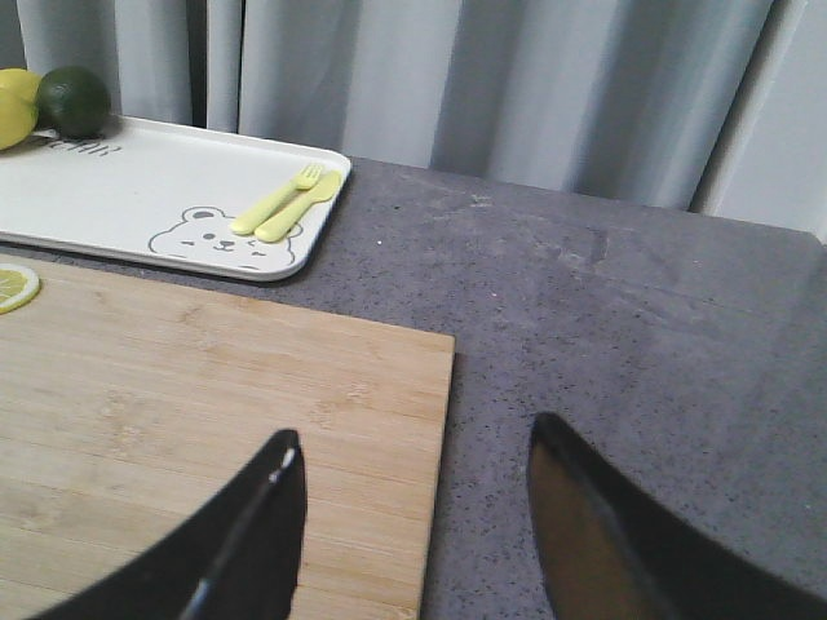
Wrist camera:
I need to know which of the wooden board at (145,388) and the lemon at (27,284) is closer to the gripper fingertips.
The wooden board.

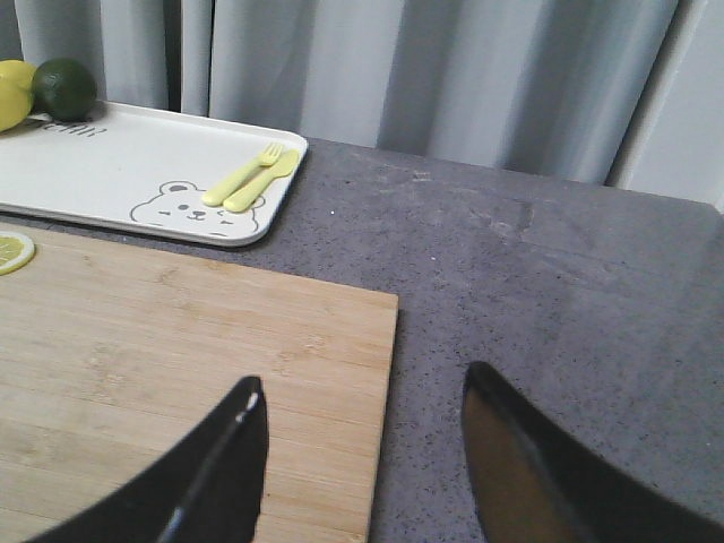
I need to know which of the lemon at (24,243) and the wooden cutting board at (127,339) is closer to the gripper fingertips.
The wooden cutting board.

